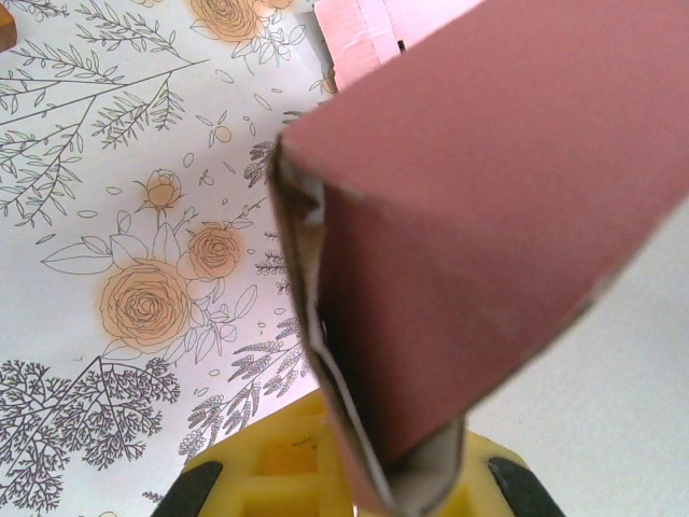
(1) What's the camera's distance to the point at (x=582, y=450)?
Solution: About 0.382 m.
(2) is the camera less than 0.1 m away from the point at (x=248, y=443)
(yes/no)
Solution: Yes
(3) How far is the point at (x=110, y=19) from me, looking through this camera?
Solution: The camera is 0.199 m from the point at (x=110, y=19).
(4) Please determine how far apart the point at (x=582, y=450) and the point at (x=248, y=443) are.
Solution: My estimate is 0.417 m.
